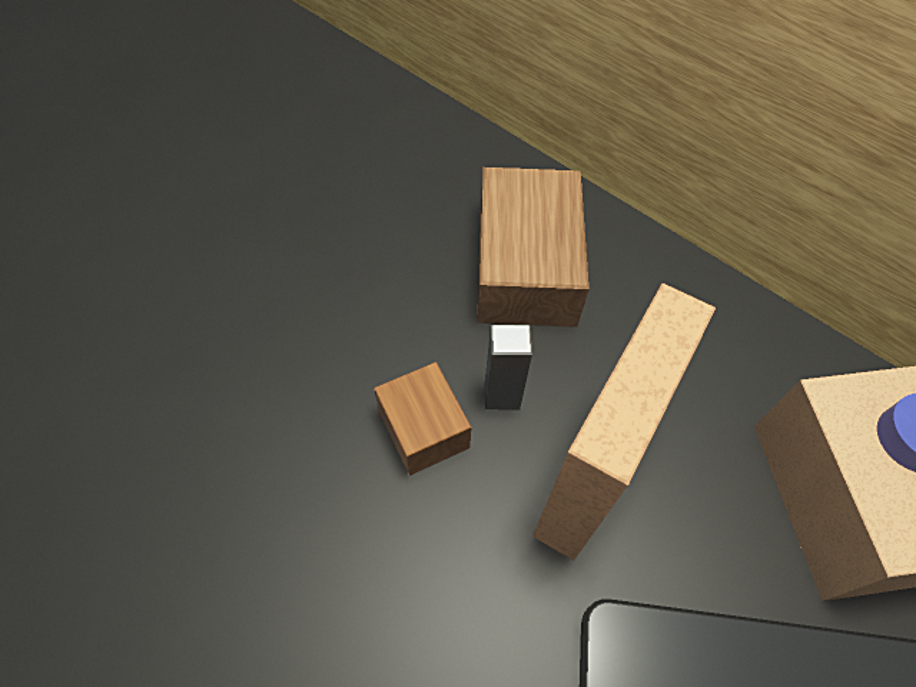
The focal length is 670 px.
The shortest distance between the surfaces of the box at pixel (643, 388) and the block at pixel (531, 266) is 0.044 metres.
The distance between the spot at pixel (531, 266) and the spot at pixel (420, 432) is 0.096 metres.
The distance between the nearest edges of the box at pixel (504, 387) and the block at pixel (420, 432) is 0.015 metres.
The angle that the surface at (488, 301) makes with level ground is 90 deg.
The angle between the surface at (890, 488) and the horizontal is 0 deg.
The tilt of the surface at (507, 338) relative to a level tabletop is 0 deg.
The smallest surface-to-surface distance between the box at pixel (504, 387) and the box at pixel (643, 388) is 0.033 metres.
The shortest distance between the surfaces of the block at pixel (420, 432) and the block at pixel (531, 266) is 0.041 metres.
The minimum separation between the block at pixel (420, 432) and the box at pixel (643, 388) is 0.044 metres.
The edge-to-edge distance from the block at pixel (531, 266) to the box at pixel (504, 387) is 0.033 metres.
